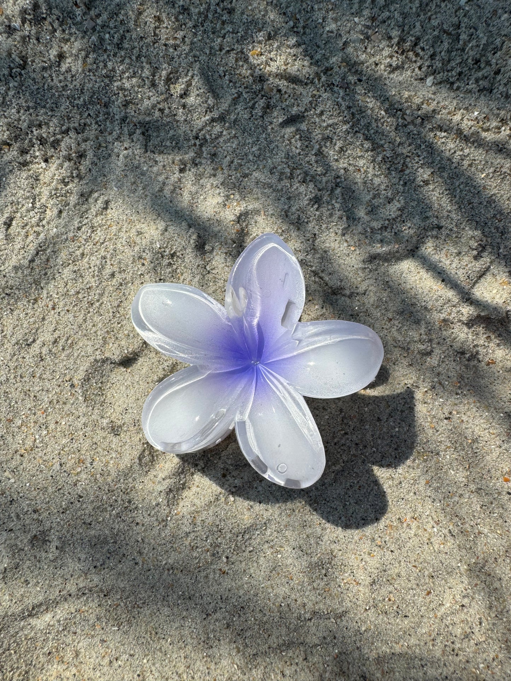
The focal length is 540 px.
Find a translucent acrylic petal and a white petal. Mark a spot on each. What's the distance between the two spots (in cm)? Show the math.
Translucent acrylic petal: pixel (265, 293), depth: about 16.9 cm
White petal: pixel (280, 434), depth: about 16.3 cm
Offset across the image: about 4.3 cm
Depth offset = 16.9 - 16.3 = 0.6 cm
Distance = sqrt(offset across the image^2 + depth offset^2) = sqrt(4.3^2 + 0.6^2) = 4.3 cm
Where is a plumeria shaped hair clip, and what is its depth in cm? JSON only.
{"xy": [250, 364], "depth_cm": 16.9}
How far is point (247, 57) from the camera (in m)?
0.19
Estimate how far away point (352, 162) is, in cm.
19.4
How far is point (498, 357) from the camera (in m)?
0.19
